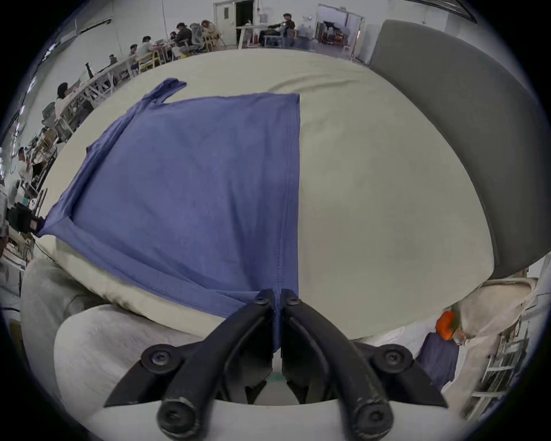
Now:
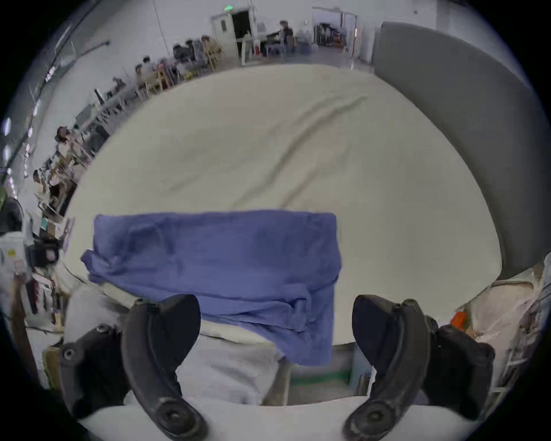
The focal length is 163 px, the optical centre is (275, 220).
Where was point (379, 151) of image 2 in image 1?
[366, 121]
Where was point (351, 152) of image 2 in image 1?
[334, 116]
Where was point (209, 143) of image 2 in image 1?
[181, 103]
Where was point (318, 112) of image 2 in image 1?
[303, 83]
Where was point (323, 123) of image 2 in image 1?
[306, 91]
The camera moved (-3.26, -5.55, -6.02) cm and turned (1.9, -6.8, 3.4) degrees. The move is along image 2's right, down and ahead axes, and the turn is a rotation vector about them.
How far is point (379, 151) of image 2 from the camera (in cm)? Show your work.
In image 1: (366, 121)
Lens distortion: too large to triangulate
Depth by eye ≈ 32.8 cm
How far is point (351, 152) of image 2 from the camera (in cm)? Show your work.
In image 1: (334, 116)
Lens distortion: too large to triangulate
Depth by eye ≈ 32.8 cm
